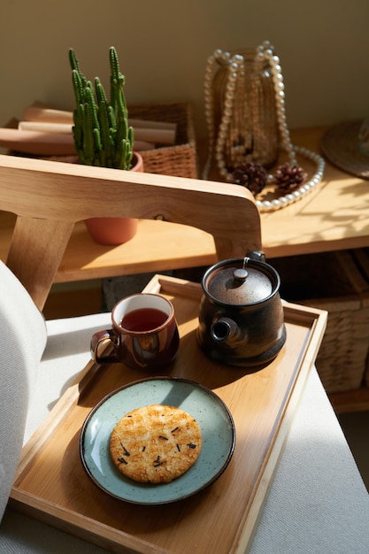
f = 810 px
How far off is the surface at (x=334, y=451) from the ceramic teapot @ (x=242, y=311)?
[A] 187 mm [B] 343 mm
[A] 187 mm
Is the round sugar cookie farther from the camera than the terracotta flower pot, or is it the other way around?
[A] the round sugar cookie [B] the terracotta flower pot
[B] the terracotta flower pot
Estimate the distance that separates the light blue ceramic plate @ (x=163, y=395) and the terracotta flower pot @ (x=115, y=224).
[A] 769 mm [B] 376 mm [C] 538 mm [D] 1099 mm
[B] 376 mm
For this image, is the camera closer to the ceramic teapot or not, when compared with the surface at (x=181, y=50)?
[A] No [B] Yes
[B] Yes
